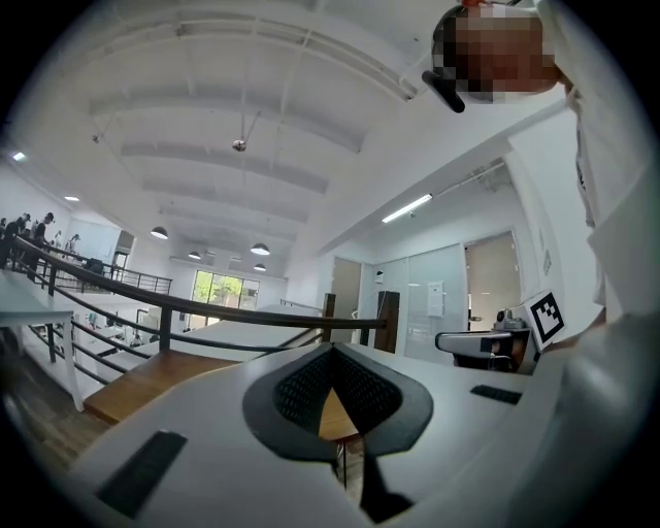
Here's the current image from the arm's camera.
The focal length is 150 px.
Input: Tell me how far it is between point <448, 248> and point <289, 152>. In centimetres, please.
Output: 373.3 cm
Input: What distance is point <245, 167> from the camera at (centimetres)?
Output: 296.0 cm
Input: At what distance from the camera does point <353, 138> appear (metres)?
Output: 2.284 m
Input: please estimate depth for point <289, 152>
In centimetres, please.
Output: 270.9 cm
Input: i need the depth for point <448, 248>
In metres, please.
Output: 2.660 m
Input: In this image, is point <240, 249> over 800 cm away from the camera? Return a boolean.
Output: false
